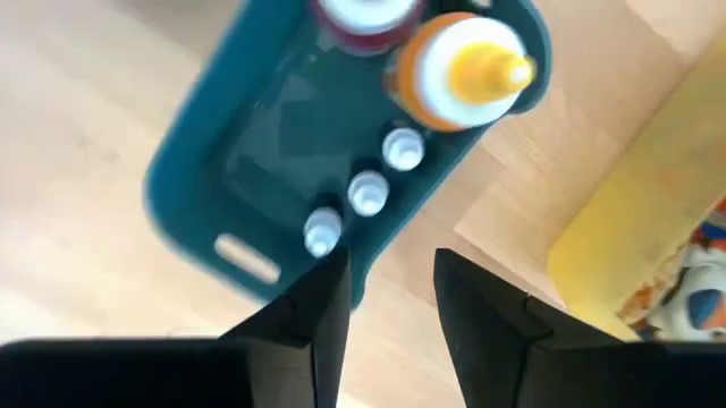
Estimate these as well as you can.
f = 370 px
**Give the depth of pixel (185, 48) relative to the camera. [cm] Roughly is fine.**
18 centimeters

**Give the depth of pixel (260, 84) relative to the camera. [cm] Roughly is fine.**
18 centimeters

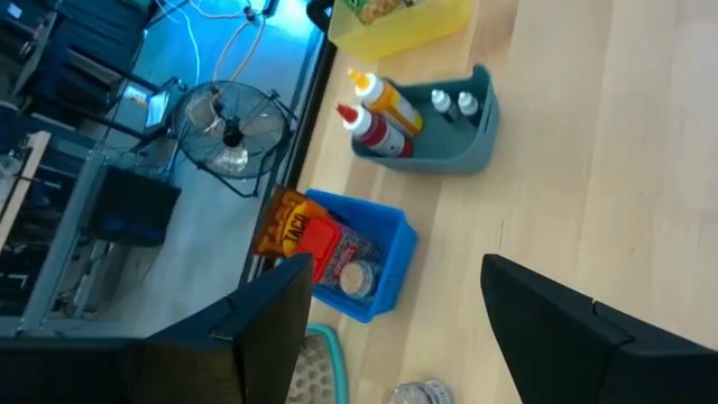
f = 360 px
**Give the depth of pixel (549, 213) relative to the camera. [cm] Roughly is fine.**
33 centimeters

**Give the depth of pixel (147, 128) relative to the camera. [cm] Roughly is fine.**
319 centimeters

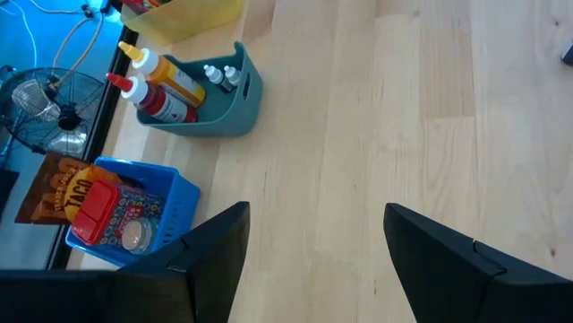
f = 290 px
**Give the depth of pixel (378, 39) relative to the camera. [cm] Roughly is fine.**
32 centimeters

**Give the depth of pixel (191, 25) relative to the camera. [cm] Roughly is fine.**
44 centimeters

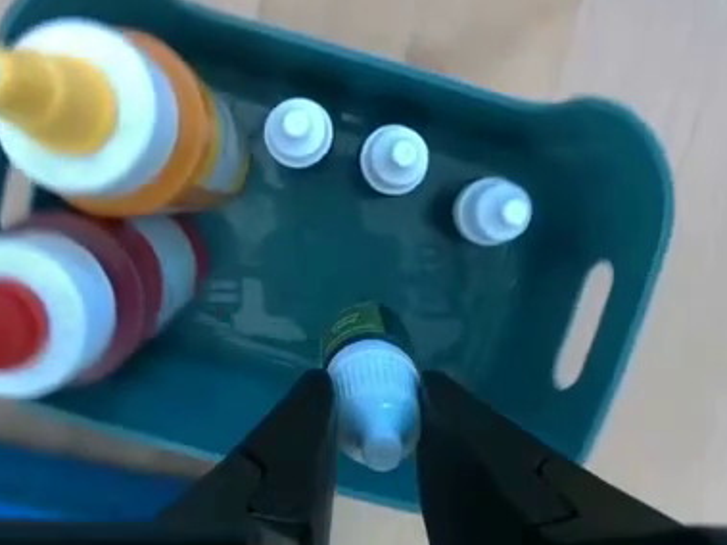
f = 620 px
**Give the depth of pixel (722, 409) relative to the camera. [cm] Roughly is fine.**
22 centimeters

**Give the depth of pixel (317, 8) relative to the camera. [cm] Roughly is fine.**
19 centimeters

